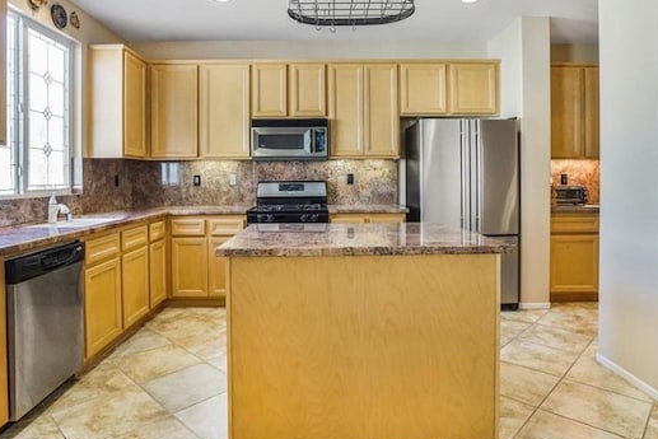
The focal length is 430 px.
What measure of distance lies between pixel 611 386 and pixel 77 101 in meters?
4.37

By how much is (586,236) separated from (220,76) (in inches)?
152

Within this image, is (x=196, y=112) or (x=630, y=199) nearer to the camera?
(x=630, y=199)

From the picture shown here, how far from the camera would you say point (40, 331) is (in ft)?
7.38

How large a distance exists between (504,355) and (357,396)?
1517mm

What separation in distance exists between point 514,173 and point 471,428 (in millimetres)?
2627

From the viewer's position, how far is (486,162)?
12.9ft

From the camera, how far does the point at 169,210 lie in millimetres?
4091

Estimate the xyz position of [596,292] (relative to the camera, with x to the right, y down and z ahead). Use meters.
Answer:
(2.60, 0.70, 4.25)

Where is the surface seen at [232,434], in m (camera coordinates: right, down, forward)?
(-0.42, 0.94, 1.93)

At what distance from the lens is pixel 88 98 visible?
12.1ft

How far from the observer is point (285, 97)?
4284 mm

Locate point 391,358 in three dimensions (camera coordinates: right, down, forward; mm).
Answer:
(275, 610, 1929)

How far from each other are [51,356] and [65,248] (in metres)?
0.58

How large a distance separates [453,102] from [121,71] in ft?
10.2

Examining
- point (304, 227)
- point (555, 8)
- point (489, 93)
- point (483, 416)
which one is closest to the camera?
point (483, 416)

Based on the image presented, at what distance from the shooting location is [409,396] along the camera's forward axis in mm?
1946

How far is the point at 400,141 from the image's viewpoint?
14.7 feet

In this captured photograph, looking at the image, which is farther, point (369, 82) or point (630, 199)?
point (369, 82)

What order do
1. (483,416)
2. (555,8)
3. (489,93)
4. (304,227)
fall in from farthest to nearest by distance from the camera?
(489,93) > (555,8) > (304,227) > (483,416)

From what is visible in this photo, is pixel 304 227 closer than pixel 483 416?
No

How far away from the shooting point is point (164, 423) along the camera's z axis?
2.19 meters

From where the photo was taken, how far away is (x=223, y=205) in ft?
15.1
